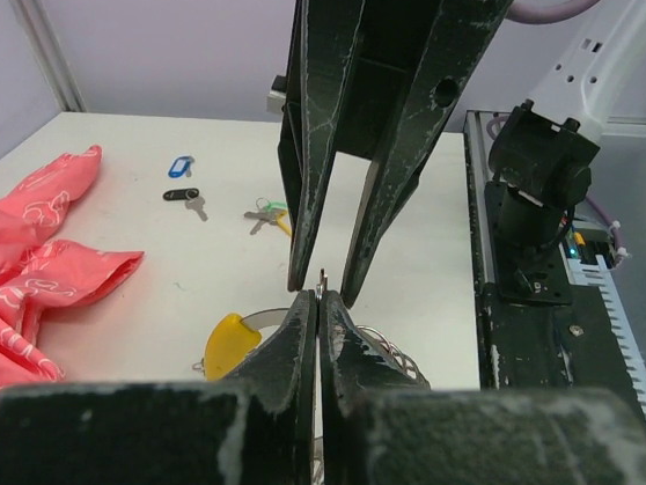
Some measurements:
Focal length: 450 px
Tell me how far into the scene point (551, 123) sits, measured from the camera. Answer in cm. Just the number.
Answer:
40.0
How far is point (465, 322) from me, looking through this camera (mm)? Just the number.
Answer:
434
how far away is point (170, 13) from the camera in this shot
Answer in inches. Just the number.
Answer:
28.2
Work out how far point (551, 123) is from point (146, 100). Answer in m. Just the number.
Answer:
0.699
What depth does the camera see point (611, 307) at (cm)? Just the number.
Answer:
43.4
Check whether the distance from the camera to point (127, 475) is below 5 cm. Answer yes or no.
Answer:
Yes
